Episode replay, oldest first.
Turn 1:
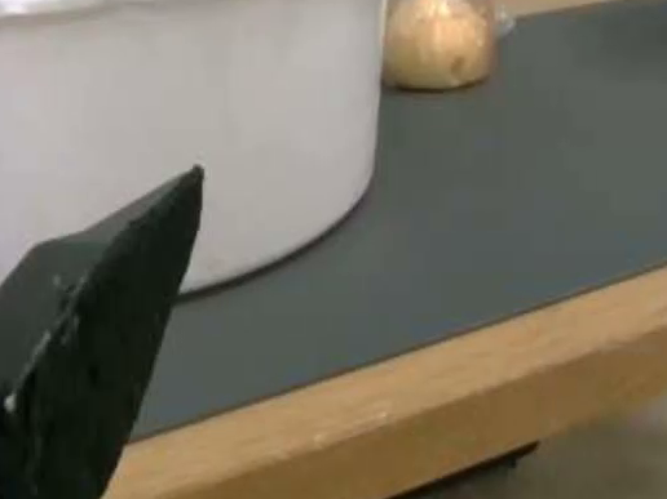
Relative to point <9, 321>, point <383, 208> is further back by 21.4 cm.
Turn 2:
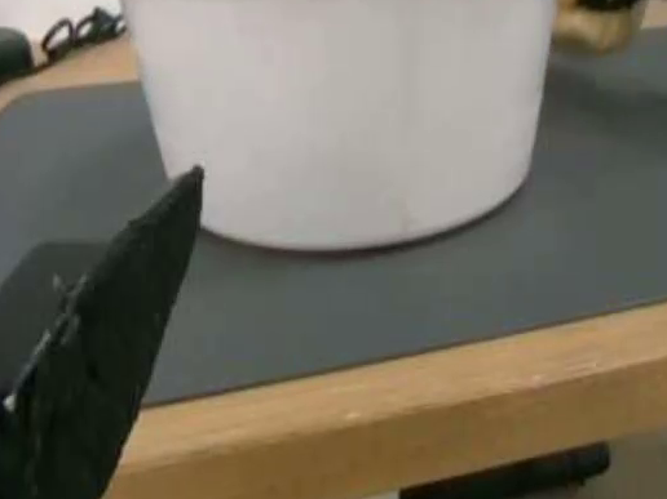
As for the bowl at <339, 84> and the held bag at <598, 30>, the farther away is the held bag.
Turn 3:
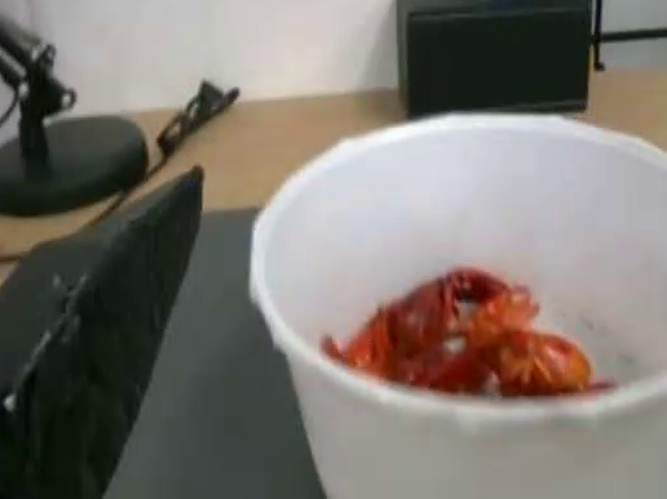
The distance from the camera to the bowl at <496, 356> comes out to 31.2 cm.
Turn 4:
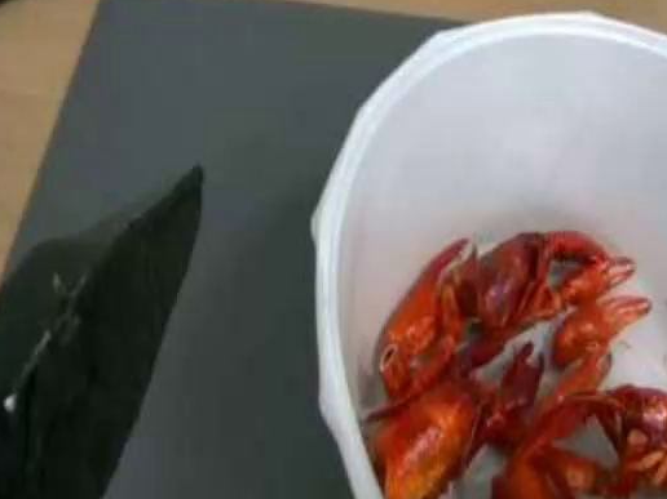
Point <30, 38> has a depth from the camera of 36.8 cm.
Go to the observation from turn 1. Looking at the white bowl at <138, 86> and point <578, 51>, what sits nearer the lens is the white bowl at <138, 86>.
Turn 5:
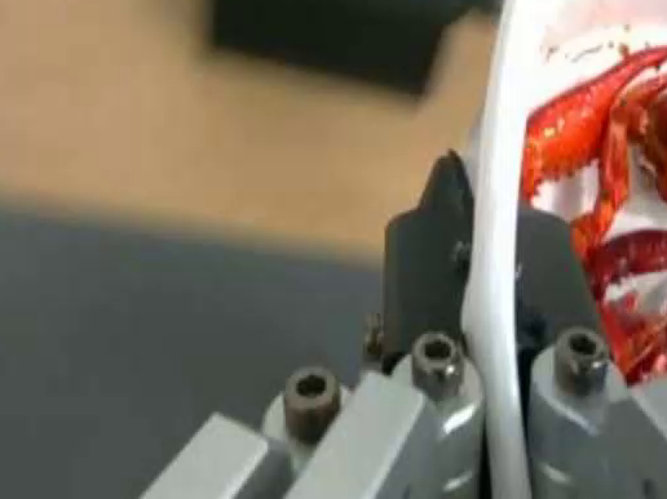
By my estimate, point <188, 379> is 43.8 cm from the camera.
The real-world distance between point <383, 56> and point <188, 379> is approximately 28.8 cm.
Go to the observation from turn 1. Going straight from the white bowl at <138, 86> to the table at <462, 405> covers 13.5 cm.
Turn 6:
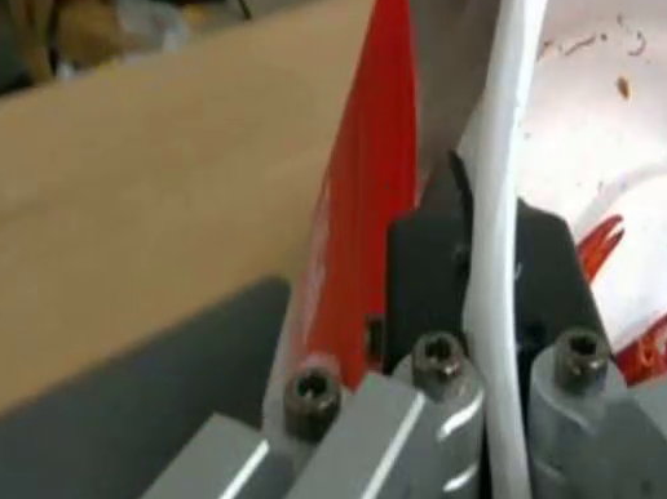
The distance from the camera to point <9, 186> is 52.7 cm.
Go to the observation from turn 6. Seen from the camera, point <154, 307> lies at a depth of 47.0 cm.
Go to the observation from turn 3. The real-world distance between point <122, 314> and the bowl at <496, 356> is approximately 24.4 cm.
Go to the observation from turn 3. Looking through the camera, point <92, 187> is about 58.9 cm away.
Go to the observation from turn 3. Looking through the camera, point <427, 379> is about 32.5 cm away.
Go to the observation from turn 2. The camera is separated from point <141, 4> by 25.3 cm.
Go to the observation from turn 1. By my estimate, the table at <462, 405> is 20.2 cm from the camera.
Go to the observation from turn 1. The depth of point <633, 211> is 26.7 cm.
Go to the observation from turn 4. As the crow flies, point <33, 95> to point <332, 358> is 25.0 cm.
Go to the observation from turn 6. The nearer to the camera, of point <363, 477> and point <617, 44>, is point <363, 477>.
